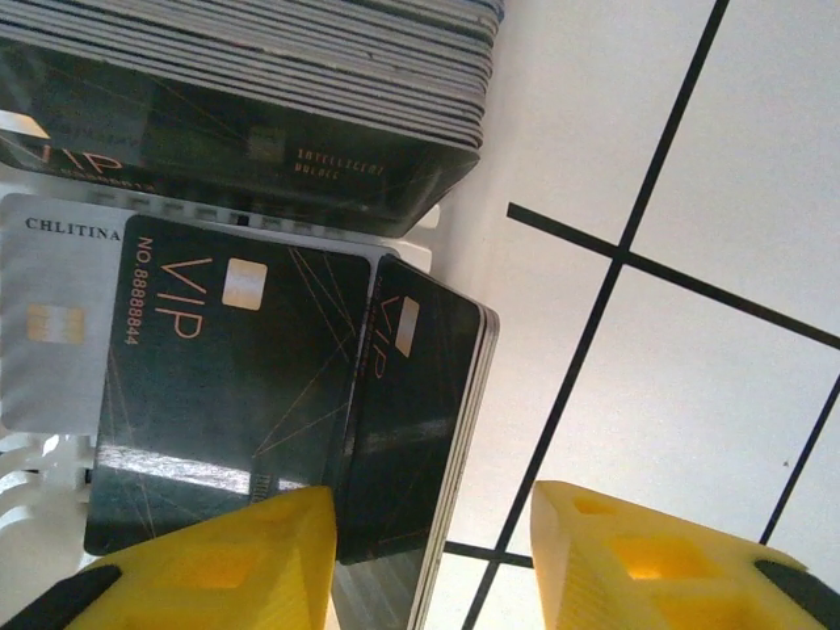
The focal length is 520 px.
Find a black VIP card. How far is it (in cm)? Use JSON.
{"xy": [231, 357], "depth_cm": 12.1}
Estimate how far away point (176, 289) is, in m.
0.12
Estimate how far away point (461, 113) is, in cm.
7.5
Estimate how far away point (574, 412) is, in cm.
15.7
